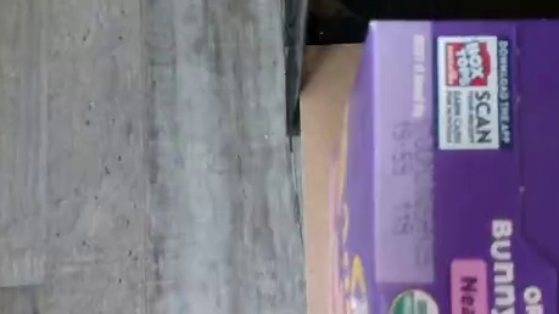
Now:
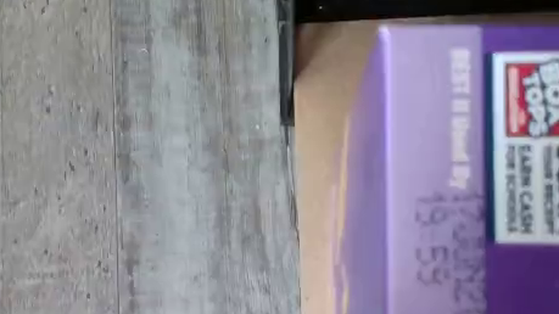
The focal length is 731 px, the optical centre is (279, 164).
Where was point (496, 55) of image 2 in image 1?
[440, 38]
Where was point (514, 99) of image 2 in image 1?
[450, 64]
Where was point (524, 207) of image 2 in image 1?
[456, 127]
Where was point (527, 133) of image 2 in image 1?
[458, 84]
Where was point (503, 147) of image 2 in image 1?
[444, 93]
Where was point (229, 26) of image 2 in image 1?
[242, 51]
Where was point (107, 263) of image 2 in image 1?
[137, 252]
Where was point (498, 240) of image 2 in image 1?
[441, 147]
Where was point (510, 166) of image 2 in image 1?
[448, 103]
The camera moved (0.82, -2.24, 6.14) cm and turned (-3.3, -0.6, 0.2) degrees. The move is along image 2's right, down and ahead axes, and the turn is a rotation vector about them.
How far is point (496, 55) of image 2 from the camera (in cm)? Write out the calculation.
Same point in image 1: (440, 38)
Lens distortion: small
Without the rotation = (440, 38) rotated by (3.3, 0.6, -0.2) degrees = (449, -7)
Parallax in y = -7 - 55 = -62 px
Pixels from centre = -7 - 164 = -171 px
Depth = (focal length * move down - pixels from centre * move ahead) / parallax = (731 * (-2.24) - (-171) * 6.14) / (-62) = (-1637.44 - (-1049.94)) / (-62) = -587.5 / (-62) = 9.5 cm
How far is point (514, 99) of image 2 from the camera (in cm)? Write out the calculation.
Same point in image 1: (450, 64)
Lens distortion: small
Without the rotation = (450, 64) rotated by (3.3, 0.6, -0.2) degrees = (459, 20)
Parallax in y = 20 - 99 = -79 px
Pixels from centre = 20 - 164 = -144 px
Depth = (focal length * move down - pixels from centre * move ahead) / parallax = (731 * (-2.24) - (-144) * 6.14) / (-79) = (-1637.44 - (-884.16)) / (-79) = -753.28 / (-79) = 9.5 cm
